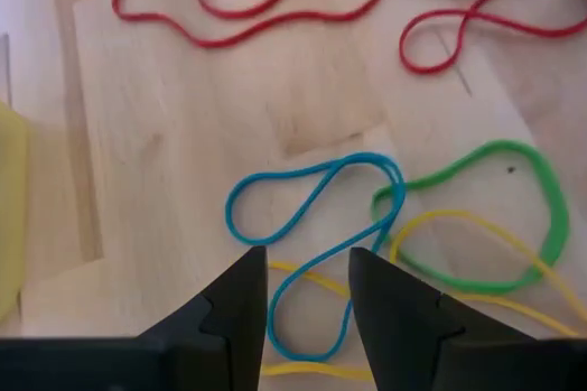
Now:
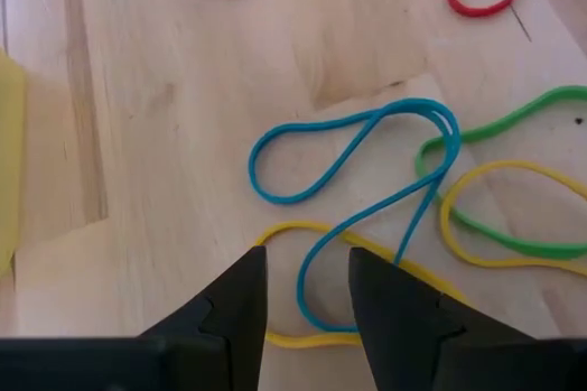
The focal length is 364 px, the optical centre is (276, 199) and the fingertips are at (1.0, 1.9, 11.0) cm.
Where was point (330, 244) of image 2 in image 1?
[295, 283]
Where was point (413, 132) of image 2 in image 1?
[367, 181]
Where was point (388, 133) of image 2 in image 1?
[345, 182]
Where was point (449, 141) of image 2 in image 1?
[396, 190]
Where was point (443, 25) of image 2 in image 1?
[396, 81]
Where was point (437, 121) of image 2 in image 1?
[387, 171]
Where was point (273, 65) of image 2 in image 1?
[248, 116]
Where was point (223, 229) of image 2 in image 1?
[203, 267]
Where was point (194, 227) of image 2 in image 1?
[178, 266]
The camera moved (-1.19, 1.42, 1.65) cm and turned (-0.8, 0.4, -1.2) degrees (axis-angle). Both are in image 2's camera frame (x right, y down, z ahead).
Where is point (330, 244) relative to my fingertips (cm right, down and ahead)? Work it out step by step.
In image 1: (295, 283)
Lens distortion: small
Corrected for the turn = (295, 283) rotated by (0.8, -0.4, 1.2) degrees = (291, 278)
Shift in x = 291 - 330 = -39 px
Pixels from centre = 291 - 276 = 15 px
Depth = (focal length · move right - pixels from centre · move ahead) / shift = (364 · (-1.19) - 15 · 1.65) / (-39) = (-433.16 - 24.75) / (-39) = -457.91 / (-39) = 11.7 cm
Right of the camera = (x - centre x) · depth / focal length = (330 - 276) · 11.7 / 364 = 1.7 cm
Down from the camera = (y - centre y) · depth / focal length = (244 - 199) · 11.7 / 364 = 1.4 cm
From the fingertips = (right, down, depth) - fingertips = (1.7, 1.4, 11.7) - (1.0, 1.9, 11.0) = (0.7, -0.5, 0.7) cm
Between the fingers? maybe
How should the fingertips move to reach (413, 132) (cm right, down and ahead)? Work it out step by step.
In image 1: (367, 181)
Lens distortion: small
Corrected for the turn = (367, 181) rotated by (0.8, -0.4, 1.2) degrees = (365, 178)
Shift in x = 365 - 413 = -48 px
Pixels from centre = 365 - 276 = 89 px
Depth = (focal length · move right - pixels from centre · move ahead) / shift = (364 · (-1.19) - 89 · 1.65) / (-48) = (-433.16 - 146.85) / (-48) = -580.01 / (-48) = 12.1 cm
Right of the camera = (x - centre x) · depth / focal length = (413 - 276) · 12.1 / 364 = 4.6 cm
Down from the camera = (y - centre y) · depth / focal length = (132 - 199) · 12.1 / 364 = -2.2 cm
From the fingertips = (right, down, depth) - fingertips = (4.6, -2.2, 12.1) - (1.0, 1.9, 11.0) = (3.6, -4.1, 1.1) cm
Between the fingers? no
